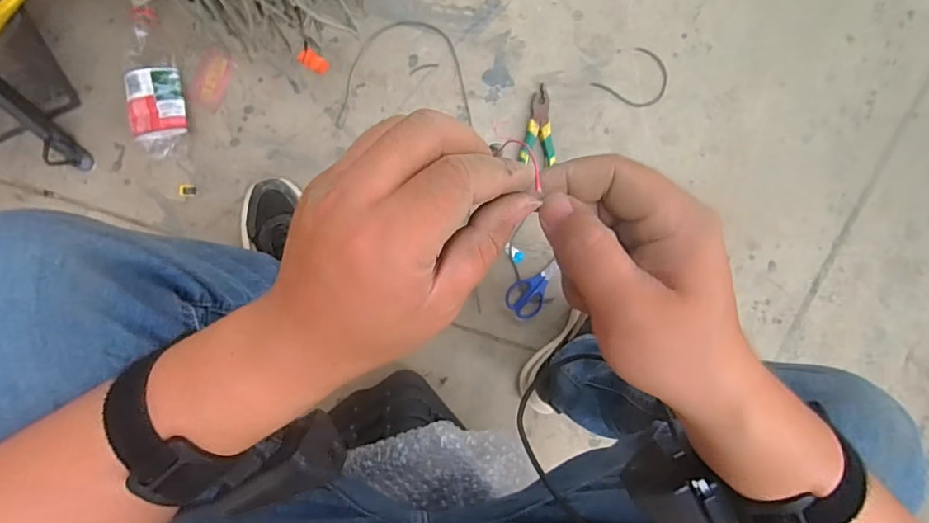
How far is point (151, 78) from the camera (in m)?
0.662
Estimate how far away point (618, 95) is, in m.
0.801
